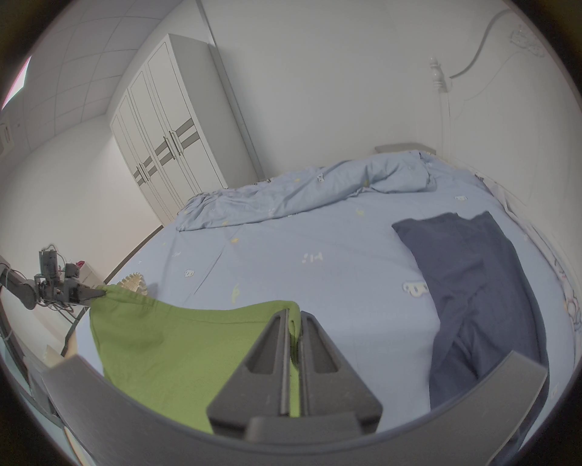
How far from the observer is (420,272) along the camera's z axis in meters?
0.242

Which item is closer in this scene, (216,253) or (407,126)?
(216,253)

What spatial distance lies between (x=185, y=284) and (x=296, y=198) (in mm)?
476

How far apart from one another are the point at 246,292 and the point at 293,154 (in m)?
1.387

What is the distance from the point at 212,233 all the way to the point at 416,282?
72.2 centimetres

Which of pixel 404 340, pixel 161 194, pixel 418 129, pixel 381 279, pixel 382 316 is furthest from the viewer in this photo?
pixel 161 194

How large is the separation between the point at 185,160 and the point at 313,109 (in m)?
1.180

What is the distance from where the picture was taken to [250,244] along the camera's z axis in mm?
493

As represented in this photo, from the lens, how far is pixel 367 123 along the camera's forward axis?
41.78 inches

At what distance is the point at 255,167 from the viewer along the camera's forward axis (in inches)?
62.09

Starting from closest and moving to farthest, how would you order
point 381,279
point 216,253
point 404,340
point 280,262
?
1. point 404,340
2. point 381,279
3. point 280,262
4. point 216,253

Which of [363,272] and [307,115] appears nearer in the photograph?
[363,272]

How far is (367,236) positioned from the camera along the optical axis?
14.44 inches

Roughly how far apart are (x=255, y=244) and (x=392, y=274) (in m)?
0.379

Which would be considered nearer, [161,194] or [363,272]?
[363,272]

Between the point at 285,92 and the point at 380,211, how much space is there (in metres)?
1.339

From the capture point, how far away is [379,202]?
464 mm

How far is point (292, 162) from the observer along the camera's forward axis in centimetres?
145.5

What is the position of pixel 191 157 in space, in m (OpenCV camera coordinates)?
(-0.837, -0.641, 1.111)

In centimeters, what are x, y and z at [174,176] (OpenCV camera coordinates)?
(-115.6, -56.2, 128.7)

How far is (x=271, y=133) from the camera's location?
1.324 m

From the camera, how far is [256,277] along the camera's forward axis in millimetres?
368

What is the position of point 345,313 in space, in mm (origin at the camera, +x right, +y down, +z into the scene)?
(91, 134, 238)
